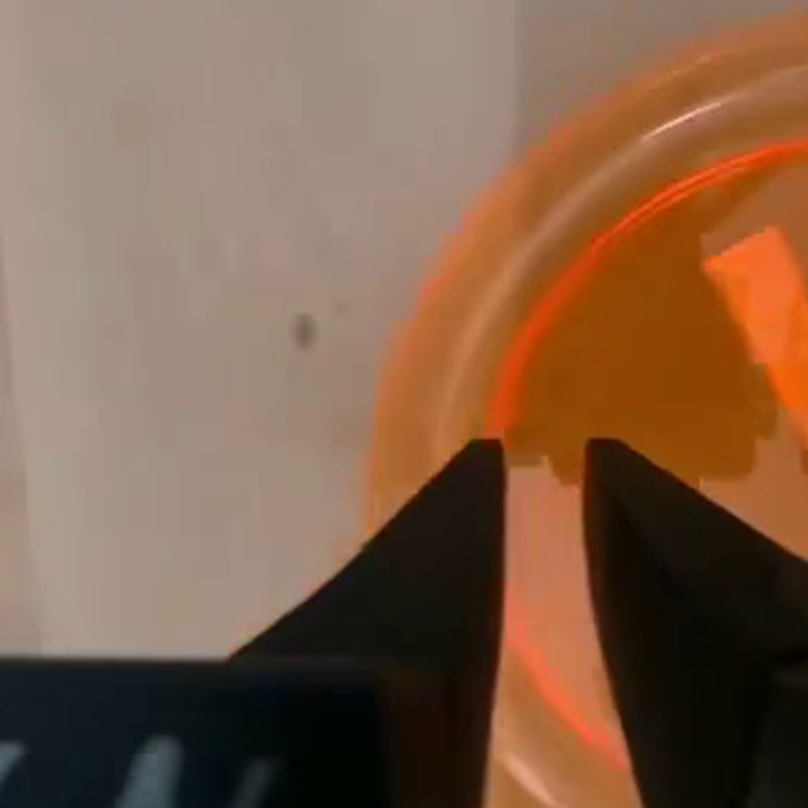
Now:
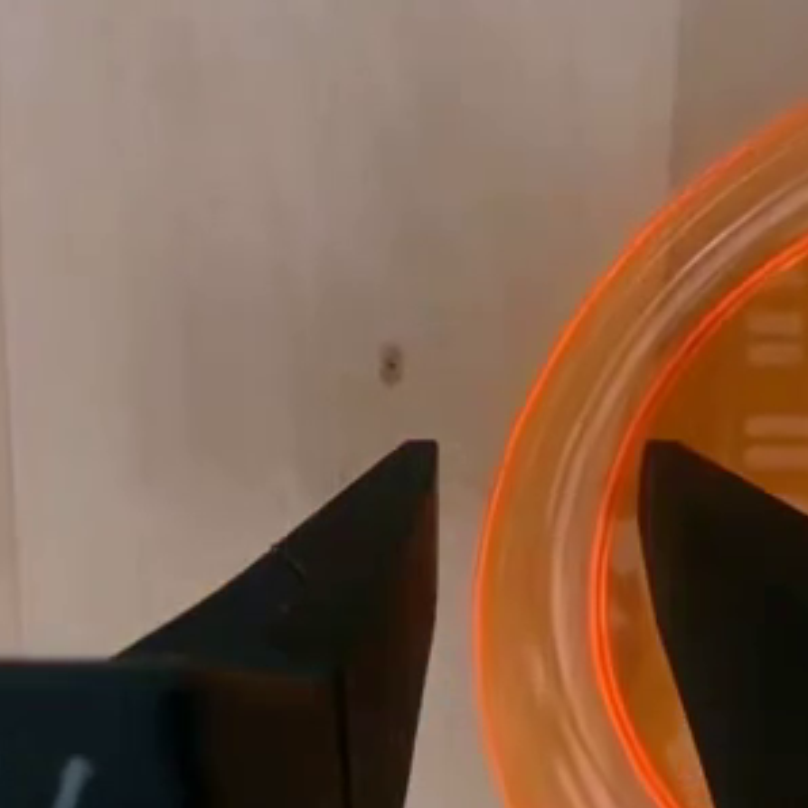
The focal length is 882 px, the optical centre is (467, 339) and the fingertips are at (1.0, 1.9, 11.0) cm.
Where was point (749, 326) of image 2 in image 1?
[594, 283]
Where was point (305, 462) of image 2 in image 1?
[244, 418]
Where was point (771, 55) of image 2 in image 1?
[596, 45]
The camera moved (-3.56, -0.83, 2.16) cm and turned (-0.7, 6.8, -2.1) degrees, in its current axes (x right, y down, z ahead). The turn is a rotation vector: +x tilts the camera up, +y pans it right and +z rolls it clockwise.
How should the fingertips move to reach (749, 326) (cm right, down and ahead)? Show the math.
Same point in image 1: (594, 283)
Lens distortion: small
Corrected for the turn = (594, 283) rotated by (0.7, -6.8, 2.1) degrees = (491, 276)
Parallax in x = 491 - 749 = -258 px
Pixels from centre = 491 - 467 = 24 px
Depth = (focal length * move right - pixels from centre * move ahead) / parallax = (882 * (-3.56) - 24 * 2.16) / (-258) = (-3139.92 - 51.84) / (-258) = -3191.76 / (-258) = 12.4 cm
Right of the camera = (x - centre x) * depth / focal length = (749 - 467) * 12.4 / 882 = 4.0 cm
Down from the camera = (y - centre y) * depth / focal length = (326 - 339) * 12.4 / 882 = -0.2 cm
Offset = (right, down, depth) - fingertips = (4.0, -0.2, 12.4) - (1.0, 1.9, 11.0) = (3.0, -2.1, 1.4) cm
Between the fingers? no
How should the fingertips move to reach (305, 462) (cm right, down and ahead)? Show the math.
Same point in image 1: (244, 418)
Lens distortion: small
Corrected for the turn = (244, 418) rotated by (0.7, -6.8, 2.1) degrees = (126, 399)
Parallax in x = 126 - 305 = -179 px
Pixels from centre = 126 - 467 = -341 px
Depth = (focal length * move right - pixels from centre * move ahead) / parallax = (882 * (-3.56) - (-341) * 2.16) / (-179) = (-3139.92 - (-736.56)) / (-179) = -2403.36 / (-179) = 13.4 cm
Right of the camera = (x - centre x) * depth / focal length = (305 - 467) * 13.4 / 882 = -2.5 cm
Down from the camera = (y - centre y) * depth / focal length = (462 - 339) * 13.4 / 882 = 1.9 cm
Offset = (right, down, depth) - fingertips = (-2.5, 1.9, 13.4) - (1.0, 1.9, 11.0) = (-3.5, 0.0, 2.4) cm
Between the fingers? no
